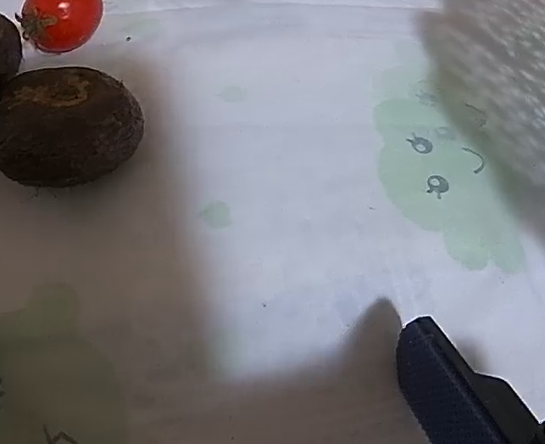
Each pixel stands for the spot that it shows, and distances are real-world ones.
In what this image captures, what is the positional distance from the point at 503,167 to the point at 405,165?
35 millimetres

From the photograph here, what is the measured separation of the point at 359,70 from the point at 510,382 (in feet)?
0.350

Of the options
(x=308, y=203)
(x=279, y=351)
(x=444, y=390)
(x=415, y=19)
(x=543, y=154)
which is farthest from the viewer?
(x=415, y=19)

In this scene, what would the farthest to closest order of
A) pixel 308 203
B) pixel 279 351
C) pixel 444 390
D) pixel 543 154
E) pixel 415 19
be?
pixel 415 19
pixel 543 154
pixel 308 203
pixel 279 351
pixel 444 390

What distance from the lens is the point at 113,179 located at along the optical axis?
0.133 meters

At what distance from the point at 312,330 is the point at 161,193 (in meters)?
0.052

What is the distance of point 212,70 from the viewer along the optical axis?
158mm

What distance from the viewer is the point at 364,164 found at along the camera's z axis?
0.146m

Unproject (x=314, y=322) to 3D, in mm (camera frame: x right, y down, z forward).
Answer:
(10, 23, 120)

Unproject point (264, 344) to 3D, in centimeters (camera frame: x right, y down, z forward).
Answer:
(-0.1, 2.8, 11.6)

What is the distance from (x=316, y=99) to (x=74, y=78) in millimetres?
72

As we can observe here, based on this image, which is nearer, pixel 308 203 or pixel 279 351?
pixel 279 351

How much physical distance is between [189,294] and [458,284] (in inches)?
2.72

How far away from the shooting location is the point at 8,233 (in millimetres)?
121

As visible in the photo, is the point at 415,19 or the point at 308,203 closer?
the point at 308,203

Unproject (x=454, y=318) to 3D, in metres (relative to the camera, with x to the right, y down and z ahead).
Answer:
(0.047, 0.025, 0.125)

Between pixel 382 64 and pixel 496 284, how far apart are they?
0.083 metres

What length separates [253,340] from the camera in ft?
0.381

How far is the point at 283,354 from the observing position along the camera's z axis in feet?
0.378

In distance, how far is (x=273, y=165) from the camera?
141 mm

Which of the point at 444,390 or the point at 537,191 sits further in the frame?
the point at 537,191

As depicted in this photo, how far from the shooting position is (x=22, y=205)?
125mm

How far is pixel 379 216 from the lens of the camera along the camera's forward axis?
0.137 meters
